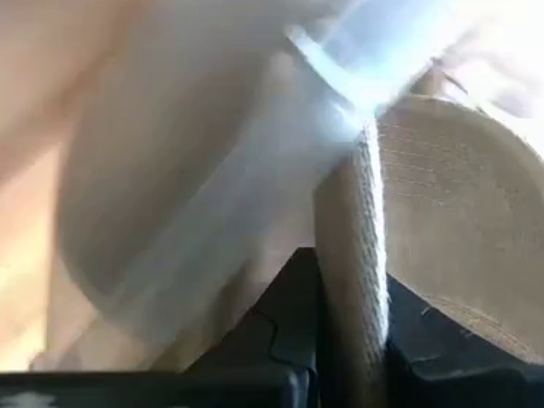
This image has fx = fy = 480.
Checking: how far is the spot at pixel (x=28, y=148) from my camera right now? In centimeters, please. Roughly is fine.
21cm or so.
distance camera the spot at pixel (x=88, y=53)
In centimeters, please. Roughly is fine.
19cm, roughly.
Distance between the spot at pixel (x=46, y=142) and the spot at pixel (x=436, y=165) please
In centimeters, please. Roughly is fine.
It comes to 16cm.
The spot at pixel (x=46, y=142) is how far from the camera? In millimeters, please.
Depth: 211mm.
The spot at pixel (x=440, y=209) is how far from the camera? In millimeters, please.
Its depth is about 178mm.
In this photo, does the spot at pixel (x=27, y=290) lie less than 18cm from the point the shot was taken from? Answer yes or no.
No
